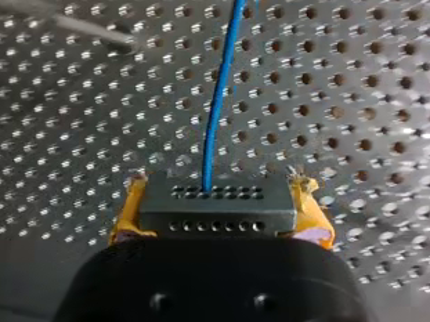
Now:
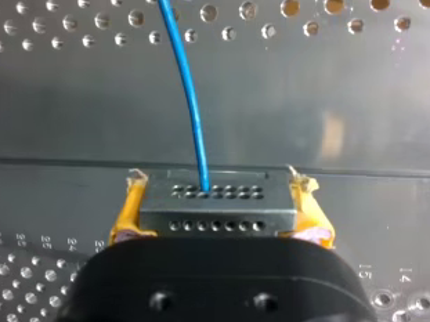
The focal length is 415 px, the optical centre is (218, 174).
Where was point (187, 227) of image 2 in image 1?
moved
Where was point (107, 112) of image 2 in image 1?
[29, 279]
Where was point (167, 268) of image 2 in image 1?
on the gripper
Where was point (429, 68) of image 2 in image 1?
hidden
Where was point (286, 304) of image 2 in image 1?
on the gripper
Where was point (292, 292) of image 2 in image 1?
on the gripper
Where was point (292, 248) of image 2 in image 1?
on the gripper
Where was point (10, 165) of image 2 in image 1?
out of view
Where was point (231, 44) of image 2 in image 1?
hidden
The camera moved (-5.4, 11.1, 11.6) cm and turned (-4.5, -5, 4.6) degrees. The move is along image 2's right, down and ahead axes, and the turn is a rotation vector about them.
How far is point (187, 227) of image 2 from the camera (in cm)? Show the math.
Match in image 1: it moved, so can't triangulate
Estimated depth ≈ 11.3 cm
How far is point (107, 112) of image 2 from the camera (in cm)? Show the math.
Match in image 1: (29, 279)
Lens distortion: small
Corrected for the turn = (29, 279) rotated by (4.5, 5, -4.6) degrees = (81, 255)
Shift in y = 255 − 112 = 143 px
Pixels from centre = 255 − 174 = 81 px
Depth = (focal length × move down − pixels from centre × move ahead) / shift = (415 × 11.1 − 81 × 11.6) / 143 = (4606.5 − 939.6) / 143 = 3666.9 / 143 = 25.6 cm
